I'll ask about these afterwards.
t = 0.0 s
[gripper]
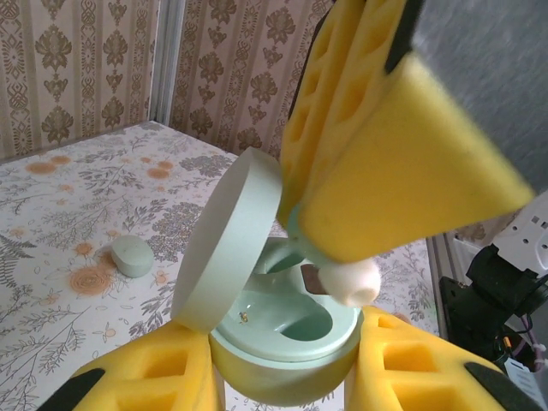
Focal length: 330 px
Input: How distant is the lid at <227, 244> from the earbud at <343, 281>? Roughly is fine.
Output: 0.03 m
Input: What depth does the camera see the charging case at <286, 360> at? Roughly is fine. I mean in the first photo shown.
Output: 0.07 m
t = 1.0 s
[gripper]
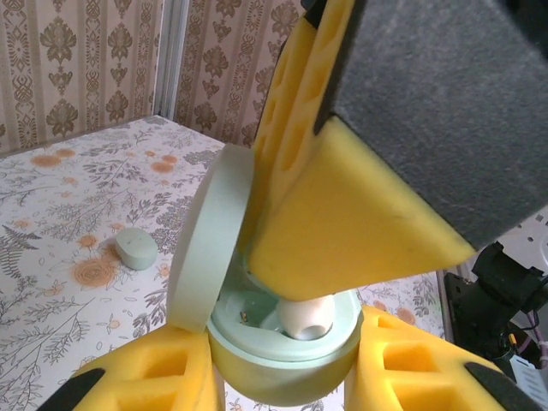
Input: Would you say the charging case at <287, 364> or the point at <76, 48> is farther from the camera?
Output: The point at <76, 48>
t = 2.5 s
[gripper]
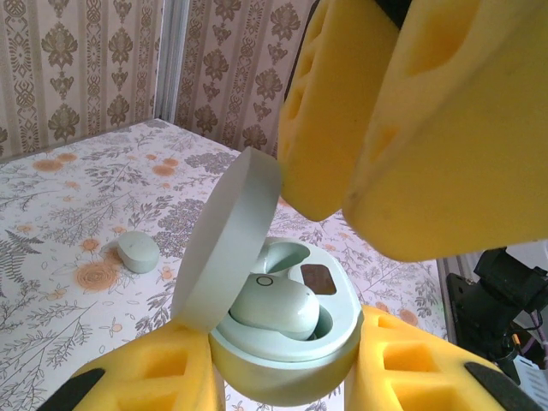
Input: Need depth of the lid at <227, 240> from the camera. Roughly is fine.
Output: 0.07 m
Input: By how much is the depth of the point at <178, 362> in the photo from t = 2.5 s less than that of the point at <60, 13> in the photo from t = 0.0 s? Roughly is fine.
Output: 0.48 m
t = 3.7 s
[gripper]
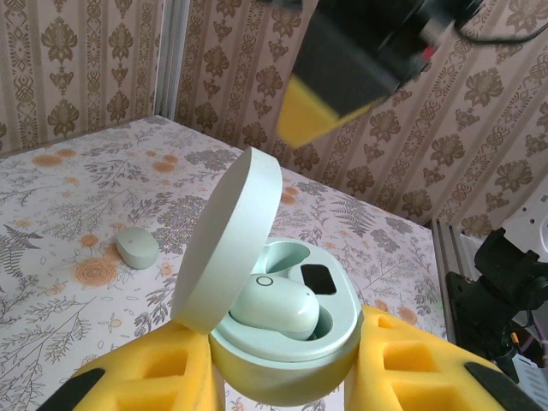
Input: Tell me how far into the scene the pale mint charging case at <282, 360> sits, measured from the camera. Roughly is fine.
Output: 0.07 m
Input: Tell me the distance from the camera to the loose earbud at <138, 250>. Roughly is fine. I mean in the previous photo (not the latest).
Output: 0.40 m
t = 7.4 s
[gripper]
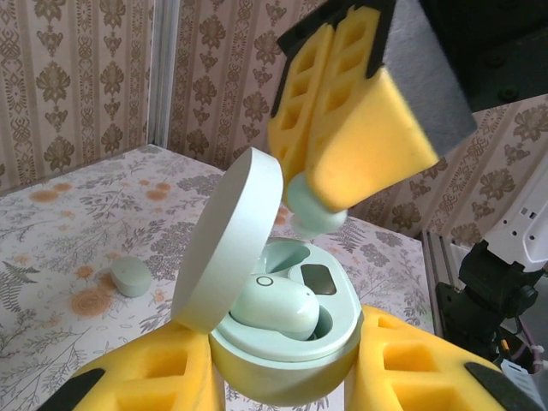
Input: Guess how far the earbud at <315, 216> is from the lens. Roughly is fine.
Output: 0.10 m
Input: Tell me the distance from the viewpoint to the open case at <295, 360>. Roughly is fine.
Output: 0.07 m
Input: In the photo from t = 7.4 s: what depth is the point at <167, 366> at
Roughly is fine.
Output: 0.07 m
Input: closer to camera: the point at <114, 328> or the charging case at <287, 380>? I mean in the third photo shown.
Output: The charging case at <287, 380>
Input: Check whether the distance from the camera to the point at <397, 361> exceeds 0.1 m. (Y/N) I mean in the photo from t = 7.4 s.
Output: N
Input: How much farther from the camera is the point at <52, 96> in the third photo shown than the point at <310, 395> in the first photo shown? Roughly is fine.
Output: 0.51 m
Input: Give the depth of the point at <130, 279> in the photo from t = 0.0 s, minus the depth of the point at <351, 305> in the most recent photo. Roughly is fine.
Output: 0.32 m
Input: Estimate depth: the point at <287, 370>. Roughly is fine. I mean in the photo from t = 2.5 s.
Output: 0.07 m
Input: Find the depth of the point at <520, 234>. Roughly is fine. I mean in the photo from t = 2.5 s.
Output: 0.04 m
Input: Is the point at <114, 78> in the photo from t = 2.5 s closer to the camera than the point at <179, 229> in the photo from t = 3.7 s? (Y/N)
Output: N
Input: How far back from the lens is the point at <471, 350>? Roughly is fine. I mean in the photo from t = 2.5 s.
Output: 0.44 m
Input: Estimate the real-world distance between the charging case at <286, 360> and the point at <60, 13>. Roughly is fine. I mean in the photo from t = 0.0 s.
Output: 0.70 m
